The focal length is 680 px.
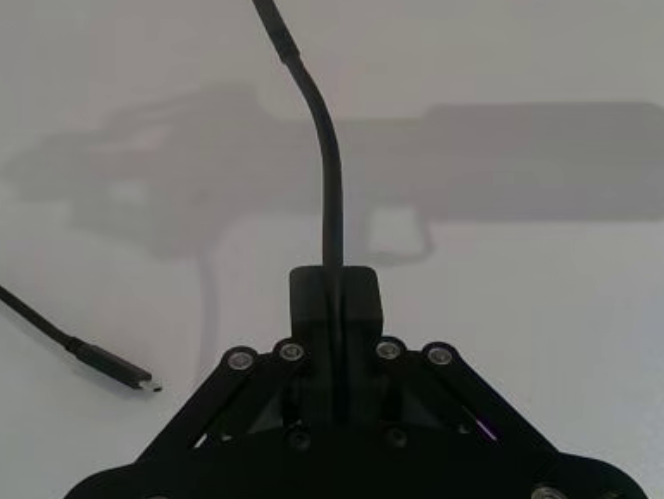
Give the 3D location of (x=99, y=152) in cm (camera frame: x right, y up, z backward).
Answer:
(-11.4, 4.7, -32.8)

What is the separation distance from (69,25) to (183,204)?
0.539ft

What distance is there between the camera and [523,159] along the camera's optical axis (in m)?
0.33

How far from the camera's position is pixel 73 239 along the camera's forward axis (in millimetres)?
297

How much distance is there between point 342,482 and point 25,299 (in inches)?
8.43

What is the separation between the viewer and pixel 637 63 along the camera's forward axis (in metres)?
0.36

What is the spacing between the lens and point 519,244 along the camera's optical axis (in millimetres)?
296

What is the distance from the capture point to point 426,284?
0.933 ft

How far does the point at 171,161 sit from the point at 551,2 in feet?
0.81

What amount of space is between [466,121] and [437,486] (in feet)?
0.85

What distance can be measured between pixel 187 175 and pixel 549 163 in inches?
6.78

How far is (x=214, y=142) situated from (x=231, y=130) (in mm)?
12

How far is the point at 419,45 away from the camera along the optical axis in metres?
0.38

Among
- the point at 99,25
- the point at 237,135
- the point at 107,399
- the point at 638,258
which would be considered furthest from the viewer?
the point at 99,25

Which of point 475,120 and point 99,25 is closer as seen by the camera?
point 475,120

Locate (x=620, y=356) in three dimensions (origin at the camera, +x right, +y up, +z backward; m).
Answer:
(0.110, -0.040, -0.265)

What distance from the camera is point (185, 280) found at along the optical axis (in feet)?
0.94

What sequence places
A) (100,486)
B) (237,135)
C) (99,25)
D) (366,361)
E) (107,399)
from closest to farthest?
(100,486) < (366,361) < (107,399) < (237,135) < (99,25)

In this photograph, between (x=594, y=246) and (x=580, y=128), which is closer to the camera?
(x=594, y=246)

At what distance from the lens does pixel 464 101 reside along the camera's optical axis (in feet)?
1.15

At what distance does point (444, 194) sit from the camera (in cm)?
31.2

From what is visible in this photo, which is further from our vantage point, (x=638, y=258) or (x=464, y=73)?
(x=464, y=73)

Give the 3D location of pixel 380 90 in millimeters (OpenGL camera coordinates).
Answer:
(25, 84, -356)
